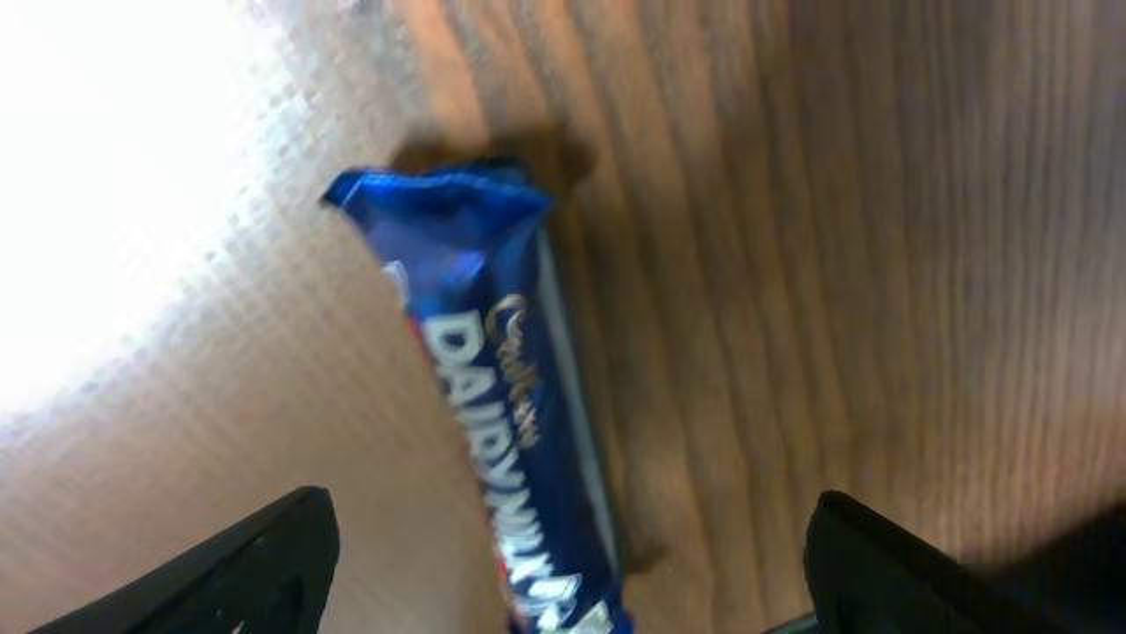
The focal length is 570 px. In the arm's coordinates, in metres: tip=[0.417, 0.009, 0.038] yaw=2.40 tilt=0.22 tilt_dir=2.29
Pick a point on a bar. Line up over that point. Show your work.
Bar: pixel (502, 423)
Where the gripper would land: (540, 444)
Offset right in the picture ≈ -0.007 m
Offset up in the picture ≈ 0.007 m
Picture right, in the arm's axes = (cos(yaw), sin(yaw)) = (cos(2.40), sin(2.40)) = (-0.737, 0.675)
Picture up, in the arm's axes = (-sin(yaw), cos(yaw)) = (-0.675, -0.737)
Move = offset right × picture right + offset up × picture up = -0.007 × (-0.737, 0.675) + 0.007 × (-0.675, -0.737) = (0.000, -0.010) m
New position = tip + move = (0.417, 0.009) + (0.000, -0.010) = (0.417, -0.001) m
Distance to move = √(0.000² + (-0.010)²) = 0.010 m
Already lined up (within 0.02 m)? 0.010 < 0.02, so yes
